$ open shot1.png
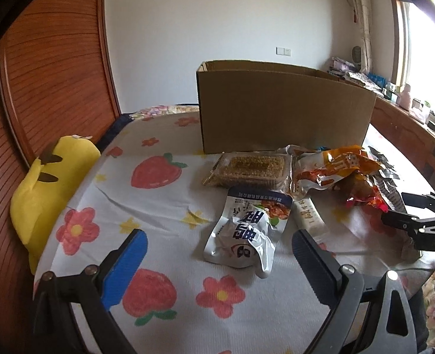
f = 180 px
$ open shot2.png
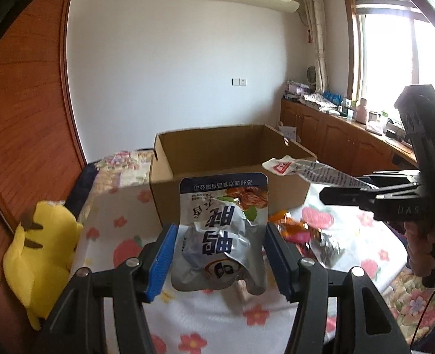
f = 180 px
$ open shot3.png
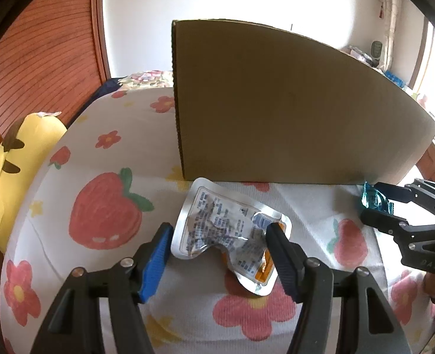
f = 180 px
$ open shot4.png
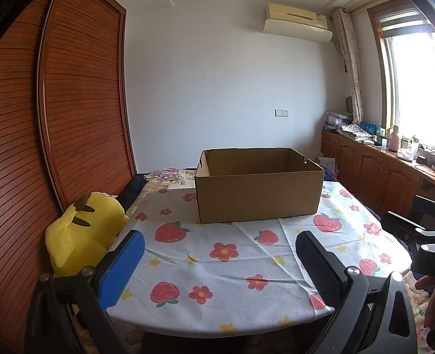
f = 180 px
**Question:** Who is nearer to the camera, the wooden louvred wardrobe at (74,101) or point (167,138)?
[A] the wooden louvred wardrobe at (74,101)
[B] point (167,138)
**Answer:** A

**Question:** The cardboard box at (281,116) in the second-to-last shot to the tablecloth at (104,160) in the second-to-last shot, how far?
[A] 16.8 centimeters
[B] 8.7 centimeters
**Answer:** A

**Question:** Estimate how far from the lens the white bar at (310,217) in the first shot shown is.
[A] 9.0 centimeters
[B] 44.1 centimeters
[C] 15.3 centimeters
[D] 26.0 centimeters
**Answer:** C

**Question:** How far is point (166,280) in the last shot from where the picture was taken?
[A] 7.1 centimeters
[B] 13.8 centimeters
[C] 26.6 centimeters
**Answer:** C

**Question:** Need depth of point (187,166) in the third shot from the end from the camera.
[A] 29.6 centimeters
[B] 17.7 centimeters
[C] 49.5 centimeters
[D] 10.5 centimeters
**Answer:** C

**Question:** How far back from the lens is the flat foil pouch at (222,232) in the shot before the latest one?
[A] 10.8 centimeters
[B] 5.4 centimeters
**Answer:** A

